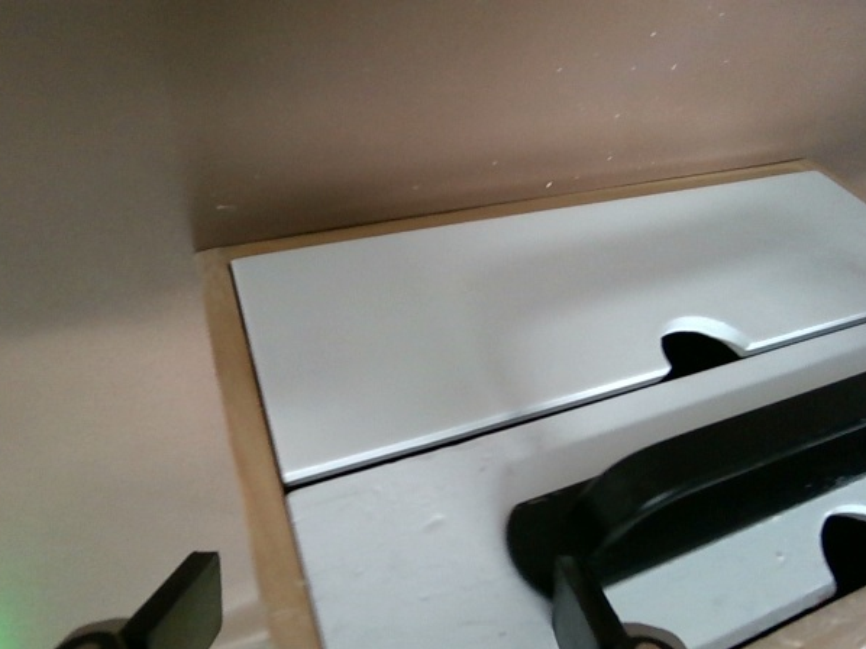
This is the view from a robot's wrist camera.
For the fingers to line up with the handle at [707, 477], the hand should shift 92 millimetres to the right.
